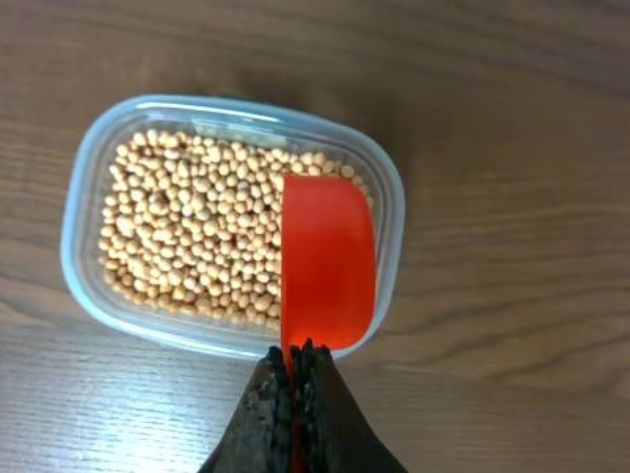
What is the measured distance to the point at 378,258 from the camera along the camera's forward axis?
214 mm

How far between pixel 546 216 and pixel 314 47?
7.41 inches

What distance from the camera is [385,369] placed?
281 millimetres

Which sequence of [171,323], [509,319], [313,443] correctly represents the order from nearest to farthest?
[313,443]
[171,323]
[509,319]

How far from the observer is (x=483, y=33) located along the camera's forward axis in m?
0.29

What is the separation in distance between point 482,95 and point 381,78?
68 mm

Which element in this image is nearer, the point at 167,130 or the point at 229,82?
the point at 167,130

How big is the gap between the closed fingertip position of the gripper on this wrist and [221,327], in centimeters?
12.3

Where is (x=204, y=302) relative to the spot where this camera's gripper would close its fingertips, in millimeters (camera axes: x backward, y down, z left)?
(-121, 0, 50)

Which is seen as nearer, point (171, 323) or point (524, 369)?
point (171, 323)

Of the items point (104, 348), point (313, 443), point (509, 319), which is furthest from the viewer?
point (509, 319)

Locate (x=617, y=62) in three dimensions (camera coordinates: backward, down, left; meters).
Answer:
(-0.297, -0.116, -0.201)

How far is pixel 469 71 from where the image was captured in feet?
0.94

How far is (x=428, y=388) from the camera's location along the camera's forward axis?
0.929 feet

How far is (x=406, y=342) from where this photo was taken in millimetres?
282

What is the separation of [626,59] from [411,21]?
147mm

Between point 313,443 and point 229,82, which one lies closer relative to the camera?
point 313,443

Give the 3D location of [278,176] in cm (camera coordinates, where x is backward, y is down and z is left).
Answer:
(-22.5, -3.1, 1.9)

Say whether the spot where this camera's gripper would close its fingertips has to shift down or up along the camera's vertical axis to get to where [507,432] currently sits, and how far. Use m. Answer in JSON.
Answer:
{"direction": "down", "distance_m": 0.094}

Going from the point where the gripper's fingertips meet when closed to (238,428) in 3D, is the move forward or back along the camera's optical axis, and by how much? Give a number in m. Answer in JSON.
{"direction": "back", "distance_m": 0.027}

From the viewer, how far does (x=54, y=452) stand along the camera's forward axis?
26.1cm

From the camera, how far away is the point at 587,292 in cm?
29.4

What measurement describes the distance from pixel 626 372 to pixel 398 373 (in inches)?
5.99

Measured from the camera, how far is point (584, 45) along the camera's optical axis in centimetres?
29.5

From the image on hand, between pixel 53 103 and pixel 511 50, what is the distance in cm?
30.2

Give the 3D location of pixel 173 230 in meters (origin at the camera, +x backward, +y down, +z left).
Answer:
(-0.212, -0.003, 0.072)

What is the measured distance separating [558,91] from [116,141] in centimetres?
27.8
